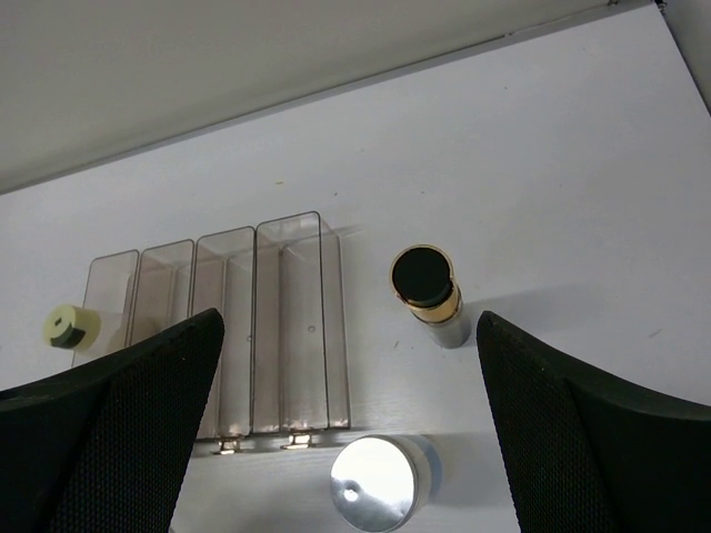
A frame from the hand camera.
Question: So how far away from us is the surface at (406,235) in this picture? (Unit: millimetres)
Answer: 497 millimetres.

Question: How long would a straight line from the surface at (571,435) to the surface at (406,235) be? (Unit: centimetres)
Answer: 42.2 centimetres.

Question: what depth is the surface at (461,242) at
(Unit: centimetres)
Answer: 47.4 centimetres.

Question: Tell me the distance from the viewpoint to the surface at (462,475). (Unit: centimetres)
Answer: 39.6 centimetres.

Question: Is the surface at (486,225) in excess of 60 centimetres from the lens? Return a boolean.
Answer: False

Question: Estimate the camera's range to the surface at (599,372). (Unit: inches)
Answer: 3.6 inches.

